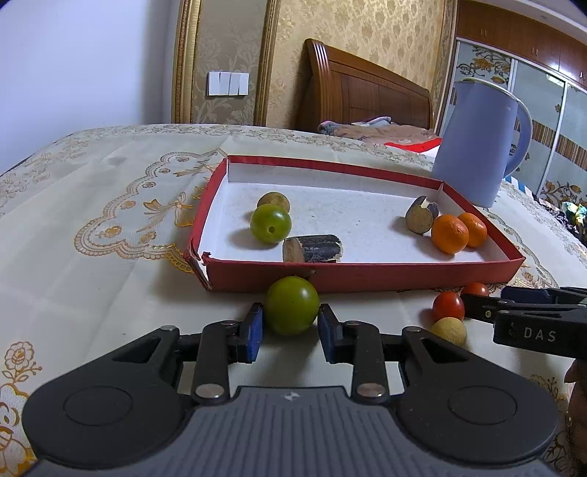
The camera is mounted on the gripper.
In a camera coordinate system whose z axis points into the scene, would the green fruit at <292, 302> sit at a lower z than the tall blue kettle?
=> yes
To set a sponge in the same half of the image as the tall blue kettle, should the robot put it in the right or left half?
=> right
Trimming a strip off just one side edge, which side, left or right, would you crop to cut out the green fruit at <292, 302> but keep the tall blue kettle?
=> left
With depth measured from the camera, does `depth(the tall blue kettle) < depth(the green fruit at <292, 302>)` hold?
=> no
